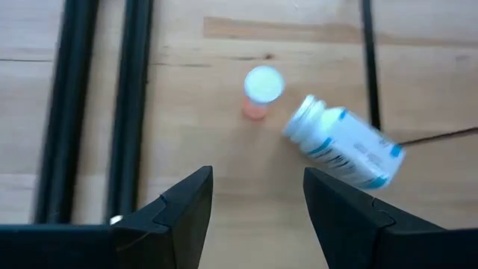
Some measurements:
1. Measured side to side, is the white cap at [264, 81] larger than 10 millimeters?
Options: Yes | No
Yes
2. what is distance of the white-capped medicine bottle at [355, 154] to the camera
Options: 172 millimeters | 91 millimeters
172 millimeters
